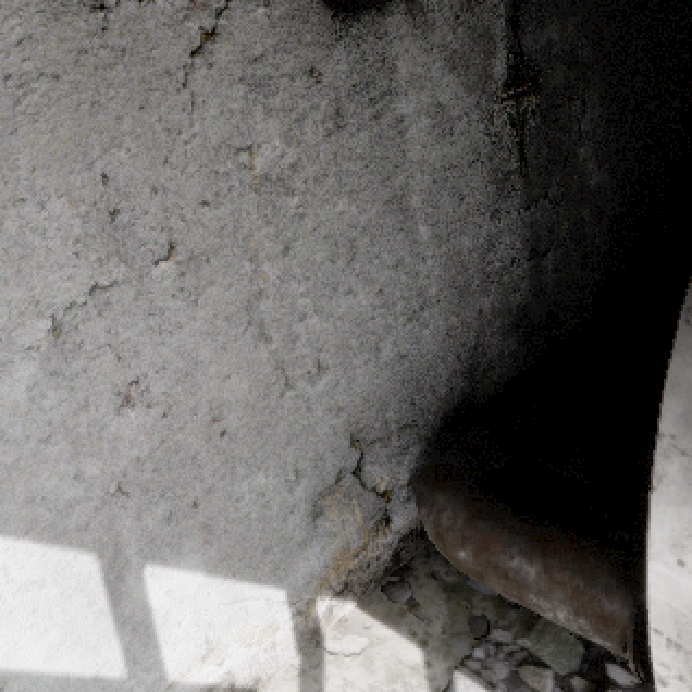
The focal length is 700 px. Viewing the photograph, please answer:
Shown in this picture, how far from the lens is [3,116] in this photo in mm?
3512

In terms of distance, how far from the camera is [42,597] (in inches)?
170

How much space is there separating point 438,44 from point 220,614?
505 cm

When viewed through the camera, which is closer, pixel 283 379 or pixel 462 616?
pixel 283 379

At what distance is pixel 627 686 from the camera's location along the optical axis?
224 inches

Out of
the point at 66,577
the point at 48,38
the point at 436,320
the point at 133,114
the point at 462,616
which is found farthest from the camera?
the point at 436,320

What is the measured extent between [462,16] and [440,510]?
14.2 ft

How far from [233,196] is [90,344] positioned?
4.80ft

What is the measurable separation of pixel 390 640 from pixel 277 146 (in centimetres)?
401

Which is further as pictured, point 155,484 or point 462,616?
point 462,616

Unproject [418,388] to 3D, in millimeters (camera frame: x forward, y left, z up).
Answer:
(6754, -605, -331)

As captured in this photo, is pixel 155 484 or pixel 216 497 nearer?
pixel 155 484

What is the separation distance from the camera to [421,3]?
5.94 m

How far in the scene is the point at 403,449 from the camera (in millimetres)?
6726

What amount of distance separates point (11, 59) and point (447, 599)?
5.45m

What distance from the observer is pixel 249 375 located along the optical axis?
5.22m

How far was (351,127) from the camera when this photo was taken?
5.57m

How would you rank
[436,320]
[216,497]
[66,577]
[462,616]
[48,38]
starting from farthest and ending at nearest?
1. [436,320]
2. [462,616]
3. [216,497]
4. [66,577]
5. [48,38]

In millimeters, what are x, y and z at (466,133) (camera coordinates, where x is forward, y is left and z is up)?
(6707, -1121, 2048)

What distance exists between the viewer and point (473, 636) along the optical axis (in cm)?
618

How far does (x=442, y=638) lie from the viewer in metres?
6.18

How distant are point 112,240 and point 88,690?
2886mm

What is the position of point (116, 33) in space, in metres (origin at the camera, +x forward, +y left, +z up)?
(3.91, 1.42, 1.94)
